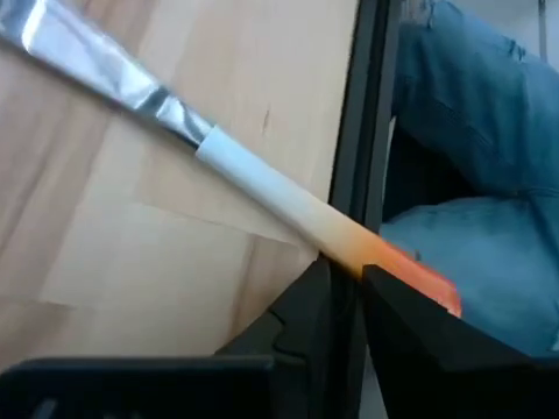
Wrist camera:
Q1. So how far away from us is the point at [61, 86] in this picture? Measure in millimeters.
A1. About 88mm from the camera.

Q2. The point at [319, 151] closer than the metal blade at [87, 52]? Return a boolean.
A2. False

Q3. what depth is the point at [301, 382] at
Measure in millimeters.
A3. Roughly 50mm from the viewpoint.

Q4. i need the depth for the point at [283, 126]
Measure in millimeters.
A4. It's about 112mm away.

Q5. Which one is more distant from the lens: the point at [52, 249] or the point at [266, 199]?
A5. The point at [266, 199] is deeper.

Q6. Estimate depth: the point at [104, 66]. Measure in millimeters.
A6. About 92mm from the camera.

